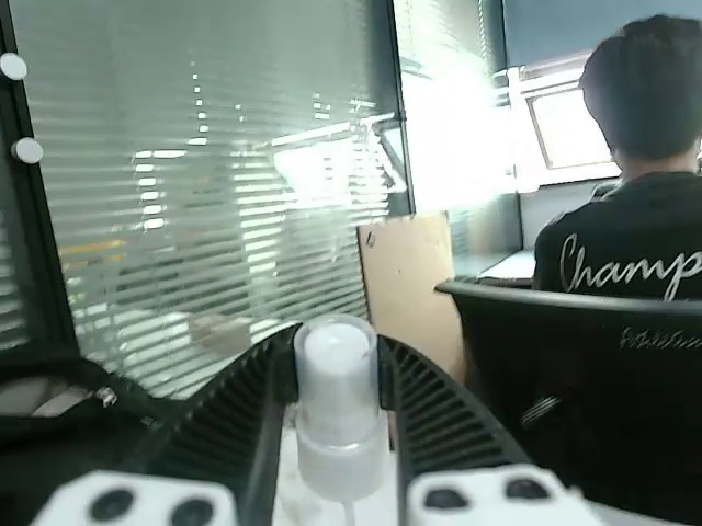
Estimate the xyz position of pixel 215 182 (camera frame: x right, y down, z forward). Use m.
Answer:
(-0.289, -0.158, 0.965)

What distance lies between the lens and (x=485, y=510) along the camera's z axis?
71 mm

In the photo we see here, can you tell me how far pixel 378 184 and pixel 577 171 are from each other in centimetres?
112.0

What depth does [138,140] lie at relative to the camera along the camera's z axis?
84.6 cm

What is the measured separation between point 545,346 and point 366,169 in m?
0.839

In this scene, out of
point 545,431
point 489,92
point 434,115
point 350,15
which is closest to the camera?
point 545,431

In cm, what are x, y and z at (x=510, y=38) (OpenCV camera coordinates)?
(61.8, -94.6, 209.0)

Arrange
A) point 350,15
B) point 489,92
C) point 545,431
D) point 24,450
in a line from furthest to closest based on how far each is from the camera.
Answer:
point 489,92, point 350,15, point 545,431, point 24,450

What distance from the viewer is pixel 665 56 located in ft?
2.087

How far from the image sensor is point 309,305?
1170 millimetres

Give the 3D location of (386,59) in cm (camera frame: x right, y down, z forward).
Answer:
(6.5, -57.9, 140.7)

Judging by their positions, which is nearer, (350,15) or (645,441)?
(645,441)

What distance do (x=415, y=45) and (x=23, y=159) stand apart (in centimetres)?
116.1

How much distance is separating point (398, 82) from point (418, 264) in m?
0.541

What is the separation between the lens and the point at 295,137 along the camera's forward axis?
113.1 cm

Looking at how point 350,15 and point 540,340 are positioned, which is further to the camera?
point 350,15

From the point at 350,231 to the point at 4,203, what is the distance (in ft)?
2.498

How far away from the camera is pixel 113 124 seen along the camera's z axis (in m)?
0.811

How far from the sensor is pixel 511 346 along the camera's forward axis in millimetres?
630

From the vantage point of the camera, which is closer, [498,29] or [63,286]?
[63,286]

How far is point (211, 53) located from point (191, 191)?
27.5 centimetres

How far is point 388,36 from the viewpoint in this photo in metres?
1.419

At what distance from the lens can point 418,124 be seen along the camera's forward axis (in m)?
1.526
